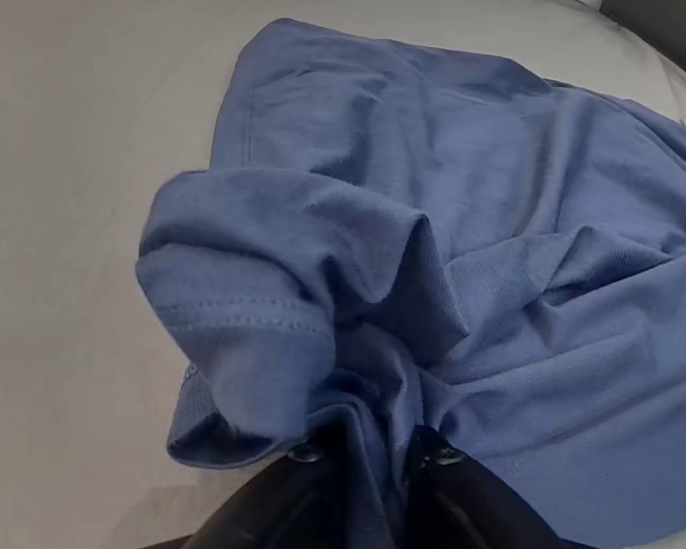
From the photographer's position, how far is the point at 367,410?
0.384ft

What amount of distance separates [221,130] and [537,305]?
181 millimetres

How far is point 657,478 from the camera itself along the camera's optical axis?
0.112 metres

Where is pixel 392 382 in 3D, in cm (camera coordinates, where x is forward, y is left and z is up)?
(12.3, -1.6, -3.6)

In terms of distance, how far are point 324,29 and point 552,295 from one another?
0.850 feet

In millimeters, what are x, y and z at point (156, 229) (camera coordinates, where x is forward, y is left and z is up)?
(99, 51, 12)

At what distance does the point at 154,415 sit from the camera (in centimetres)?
10.6

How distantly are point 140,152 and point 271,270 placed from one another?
128 millimetres

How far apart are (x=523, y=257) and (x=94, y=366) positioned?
6.84 inches

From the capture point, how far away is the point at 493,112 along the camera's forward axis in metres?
0.249

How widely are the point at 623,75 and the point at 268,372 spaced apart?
1.866ft

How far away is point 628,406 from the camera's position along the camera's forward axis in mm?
127

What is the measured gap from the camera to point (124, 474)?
9.4 centimetres

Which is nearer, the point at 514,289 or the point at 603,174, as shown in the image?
the point at 514,289

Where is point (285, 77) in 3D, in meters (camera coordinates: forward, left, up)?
(0.234, 0.040, 0.129)

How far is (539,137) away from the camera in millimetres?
236

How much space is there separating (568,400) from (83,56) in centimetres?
38.8

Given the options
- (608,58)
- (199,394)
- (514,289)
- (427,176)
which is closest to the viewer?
(199,394)

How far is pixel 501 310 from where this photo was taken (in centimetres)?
14.7

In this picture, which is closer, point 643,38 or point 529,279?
point 529,279

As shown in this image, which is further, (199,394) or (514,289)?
(514,289)

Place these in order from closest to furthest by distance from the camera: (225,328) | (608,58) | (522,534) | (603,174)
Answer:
(522,534) → (225,328) → (603,174) → (608,58)

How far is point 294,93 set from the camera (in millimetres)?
225
